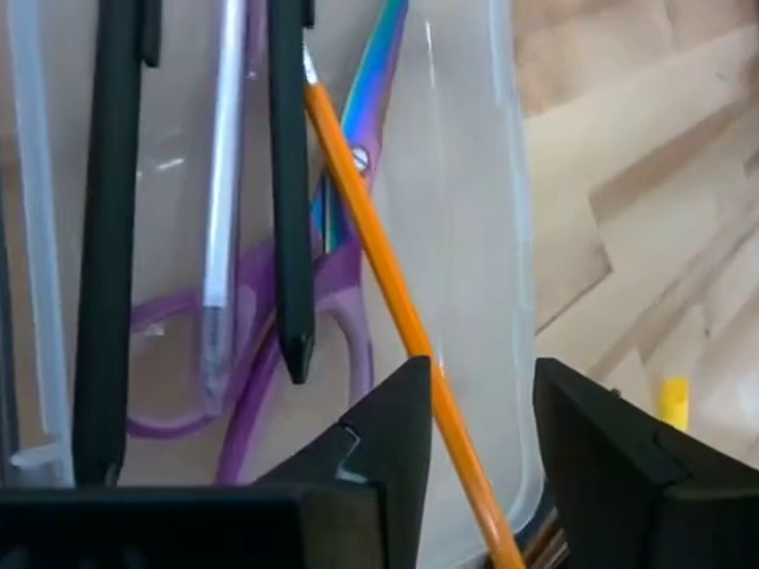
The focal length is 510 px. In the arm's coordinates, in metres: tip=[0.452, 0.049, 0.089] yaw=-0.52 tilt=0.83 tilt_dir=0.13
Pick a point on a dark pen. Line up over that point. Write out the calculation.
Dark pen: at (128, 30)
Going straight down, the gripper lands at: (326, 369)
Error right in the image ≈ -0.061 m
Error up in the image ≈ 0.085 m
Image right, in the arm's axes = (cos(yaw), sin(yaw)) = (cos(-0.52), sin(-0.52)) = (0.868, -0.497)
Image up, in the arm's axes = (-sin(yaw), cos(yaw)) = (0.497, 0.868)
Move = error right × image right + error up × image up = -0.061 × (0.868, -0.497) + 0.085 × (0.497, 0.868) = (-0.011, 0.104) m
New position = tip + move = (0.452, 0.049) + (-0.011, 0.104) = (0.441, 0.153) m
Length of the move = √((-0.011)² + 0.104²) = 0.105 m
Lined up before the move (within 0.02 m)? 0.105 ≥ 0.02, so no
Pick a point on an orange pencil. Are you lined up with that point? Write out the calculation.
Orange pencil: at (350, 184)
Going straight down, the gripper lands at: (326, 369)
Error right in the image ≈ -0.003 m
Error up in the image ≈ 0.056 m
Image right, in the arm's axes = (cos(yaw), sin(yaw)) = (cos(-0.52), sin(-0.52)) = (0.868, -0.497)
Image up, in the arm's axes = (-sin(yaw), cos(yaw)) = (0.497, 0.868)
Move = error right × image right + error up × image up = -0.003 × (0.868, -0.497) + 0.056 × (0.497, 0.868) = (0.025, 0.050) m
New position = tip + move = (0.452, 0.049) + (0.025, 0.050) = (0.477, 0.099) m
Length of the move = √(0.025² + 0.050²) = 0.056 m
Lined up (within 0.02 m)? 0.056 ≥ 0.02, so no
